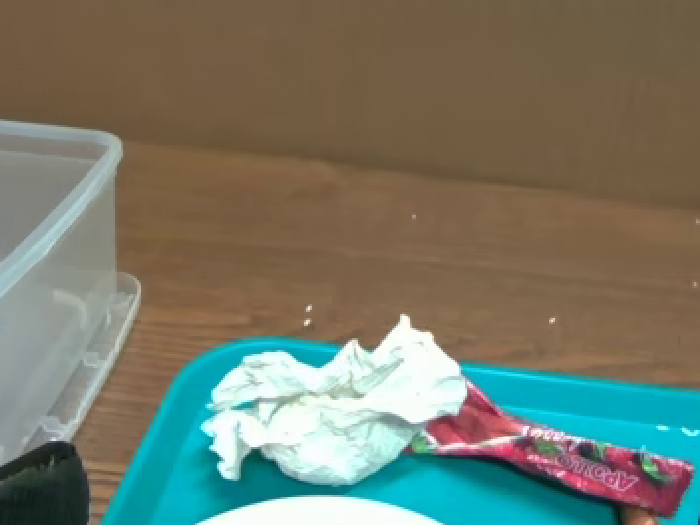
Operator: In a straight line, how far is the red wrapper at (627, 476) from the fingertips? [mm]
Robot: 224
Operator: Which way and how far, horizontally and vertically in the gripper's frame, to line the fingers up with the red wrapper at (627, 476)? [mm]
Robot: right by 101, down by 142
